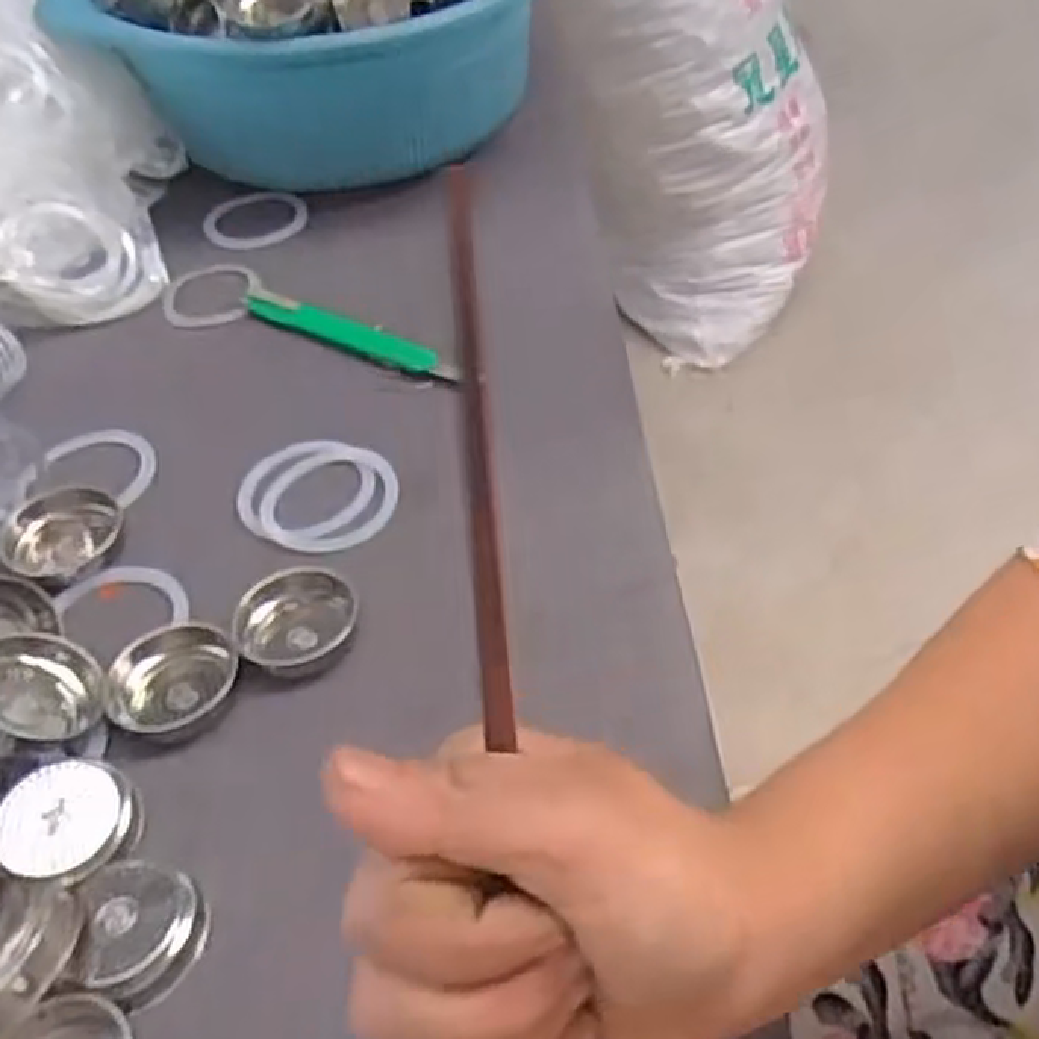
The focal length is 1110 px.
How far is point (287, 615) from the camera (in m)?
0.421
